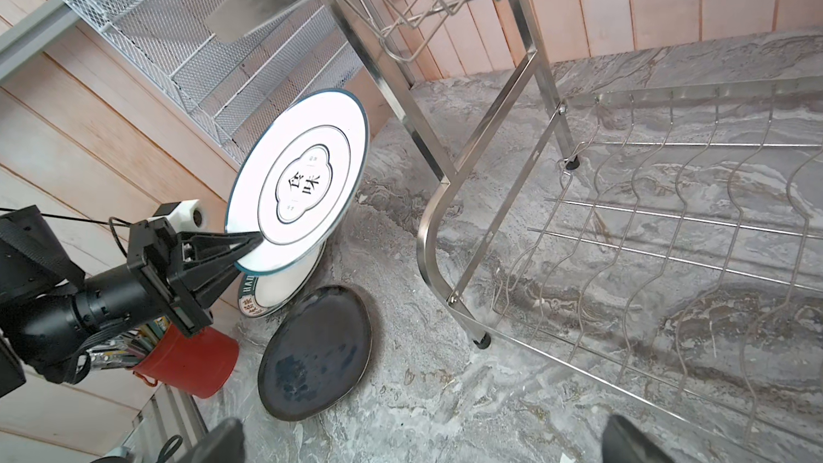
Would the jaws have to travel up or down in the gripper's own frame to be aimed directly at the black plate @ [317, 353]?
Down.
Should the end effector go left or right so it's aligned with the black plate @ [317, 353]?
Left.
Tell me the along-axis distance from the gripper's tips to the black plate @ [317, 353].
~11.7 in.
